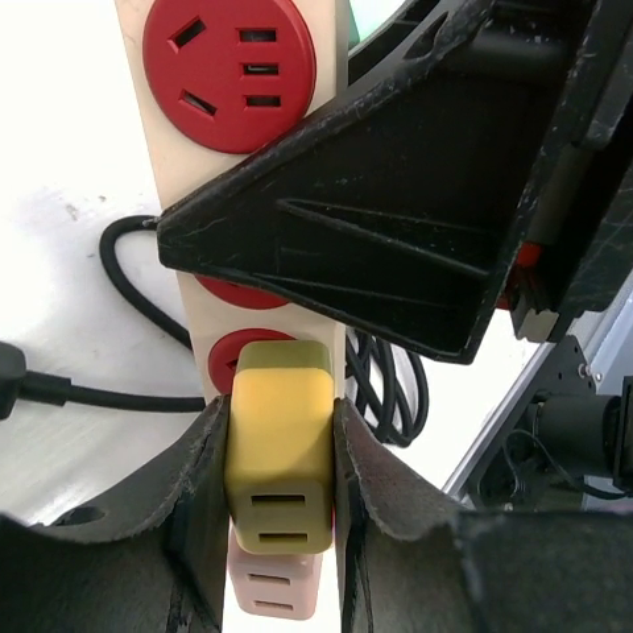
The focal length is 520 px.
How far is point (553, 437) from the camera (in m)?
0.391
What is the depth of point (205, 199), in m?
0.114
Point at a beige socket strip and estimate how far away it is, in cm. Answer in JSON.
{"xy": [185, 165], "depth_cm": 11.8}
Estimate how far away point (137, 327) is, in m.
0.236
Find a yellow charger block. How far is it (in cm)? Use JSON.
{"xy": [278, 460], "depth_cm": 11.3}
